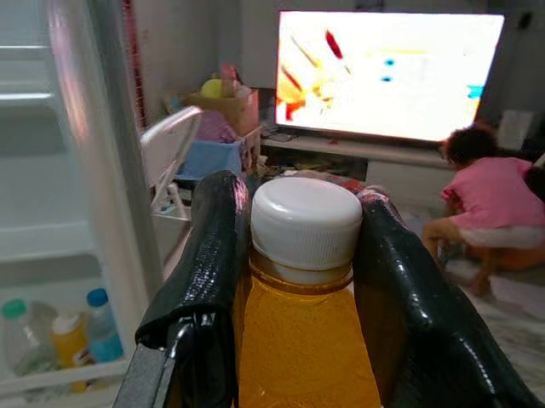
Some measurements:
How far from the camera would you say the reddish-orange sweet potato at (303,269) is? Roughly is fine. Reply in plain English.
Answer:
I can't find the reddish-orange sweet potato in this picture.
Find a white cap and give the pixel.
Answer:
(306,223)
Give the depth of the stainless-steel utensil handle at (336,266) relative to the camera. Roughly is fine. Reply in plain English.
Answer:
I can't find the stainless-steel utensil handle in this picture.
